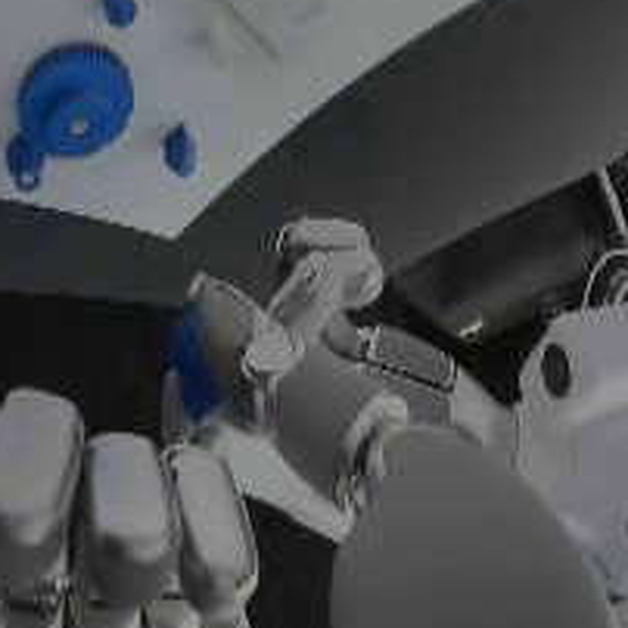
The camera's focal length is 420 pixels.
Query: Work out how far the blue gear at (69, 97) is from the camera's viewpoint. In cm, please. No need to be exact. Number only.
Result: 19
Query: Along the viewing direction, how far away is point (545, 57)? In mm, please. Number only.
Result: 323
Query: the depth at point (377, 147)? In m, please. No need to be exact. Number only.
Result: 0.39
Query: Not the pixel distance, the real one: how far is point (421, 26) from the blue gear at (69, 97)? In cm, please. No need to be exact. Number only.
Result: 21
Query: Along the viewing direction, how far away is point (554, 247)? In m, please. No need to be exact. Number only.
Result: 1.36
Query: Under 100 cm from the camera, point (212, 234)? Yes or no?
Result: yes
